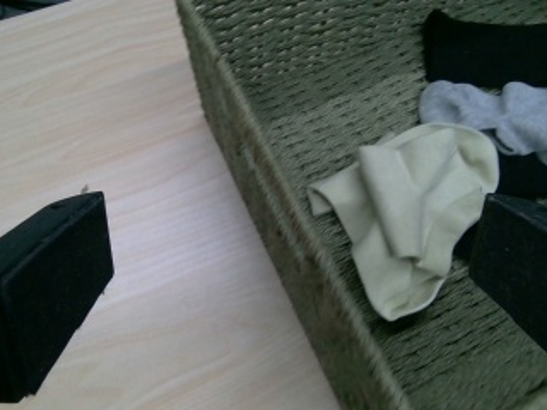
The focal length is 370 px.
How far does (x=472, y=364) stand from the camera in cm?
23.6

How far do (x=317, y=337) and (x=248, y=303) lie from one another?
0.058 meters

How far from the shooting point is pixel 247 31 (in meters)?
0.262

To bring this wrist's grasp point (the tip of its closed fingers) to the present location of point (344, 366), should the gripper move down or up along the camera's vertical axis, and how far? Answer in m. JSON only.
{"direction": "down", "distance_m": 0.075}

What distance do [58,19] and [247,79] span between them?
21.2 centimetres

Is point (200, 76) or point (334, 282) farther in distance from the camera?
point (200, 76)

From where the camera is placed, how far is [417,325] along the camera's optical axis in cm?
24.4

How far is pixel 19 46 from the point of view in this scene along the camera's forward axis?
0.342 m

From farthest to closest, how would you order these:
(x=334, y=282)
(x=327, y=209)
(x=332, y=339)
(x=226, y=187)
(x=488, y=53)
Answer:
1. (x=488, y=53)
2. (x=226, y=187)
3. (x=327, y=209)
4. (x=332, y=339)
5. (x=334, y=282)

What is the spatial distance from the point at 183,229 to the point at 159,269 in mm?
33

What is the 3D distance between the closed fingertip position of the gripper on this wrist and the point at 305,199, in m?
0.169

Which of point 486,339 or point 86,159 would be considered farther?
point 86,159

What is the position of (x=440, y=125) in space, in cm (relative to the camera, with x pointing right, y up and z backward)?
(12.3, 5.9, -27.7)

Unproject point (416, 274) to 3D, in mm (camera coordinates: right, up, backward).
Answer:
(90, -44, -236)

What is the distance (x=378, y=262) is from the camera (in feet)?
0.757

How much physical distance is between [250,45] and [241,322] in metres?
0.199

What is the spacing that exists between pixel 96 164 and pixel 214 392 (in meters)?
0.194

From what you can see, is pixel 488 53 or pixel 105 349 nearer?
pixel 105 349

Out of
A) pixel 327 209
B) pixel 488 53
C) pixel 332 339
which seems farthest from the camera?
pixel 488 53

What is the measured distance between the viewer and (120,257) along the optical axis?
0.870 feet

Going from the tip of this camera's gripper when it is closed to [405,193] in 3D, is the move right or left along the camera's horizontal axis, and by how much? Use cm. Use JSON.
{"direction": "right", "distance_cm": 7.8}

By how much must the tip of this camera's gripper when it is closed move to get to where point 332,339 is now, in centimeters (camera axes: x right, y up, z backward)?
(2.1, -6.3, -6.8)

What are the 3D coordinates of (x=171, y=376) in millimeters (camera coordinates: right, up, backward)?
(-65, -110, -235)

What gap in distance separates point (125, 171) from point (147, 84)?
8.8 cm

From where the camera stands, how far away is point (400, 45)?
0.341m

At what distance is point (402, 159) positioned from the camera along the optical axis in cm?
25.5

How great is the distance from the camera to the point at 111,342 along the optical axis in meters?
0.242
